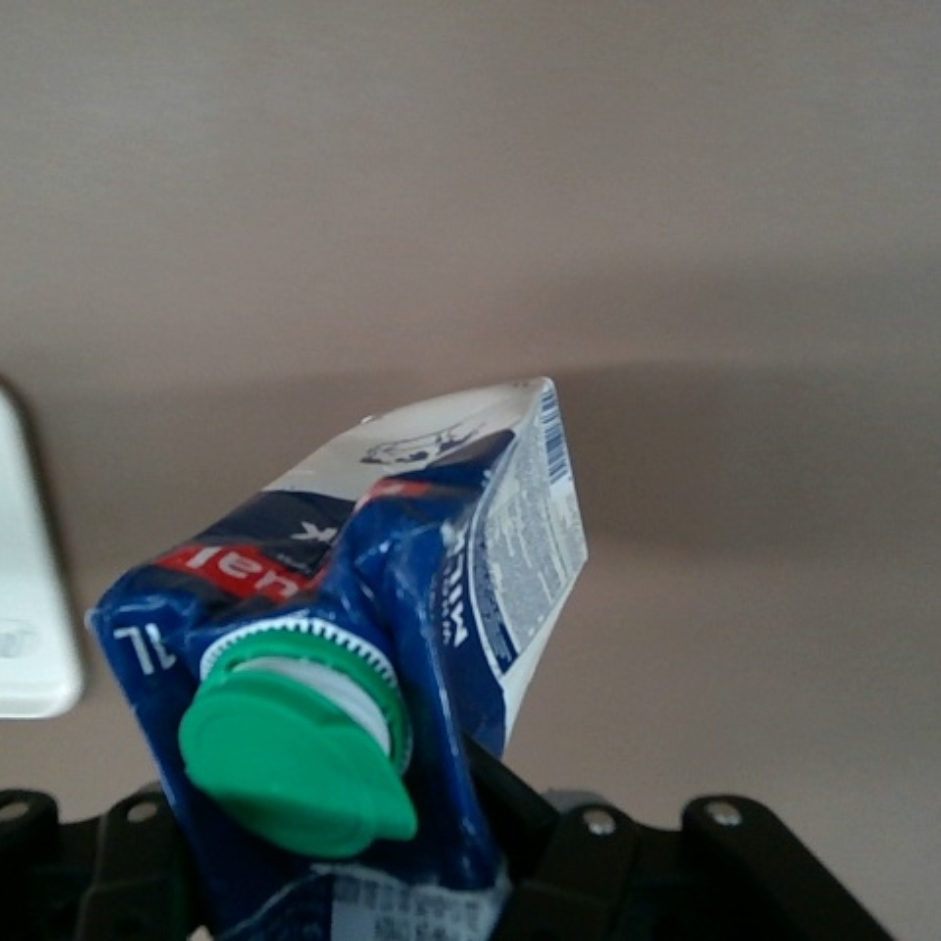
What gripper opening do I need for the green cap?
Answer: It's about 3.3 centimetres across.
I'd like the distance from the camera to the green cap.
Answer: Looks like 9.7 centimetres.
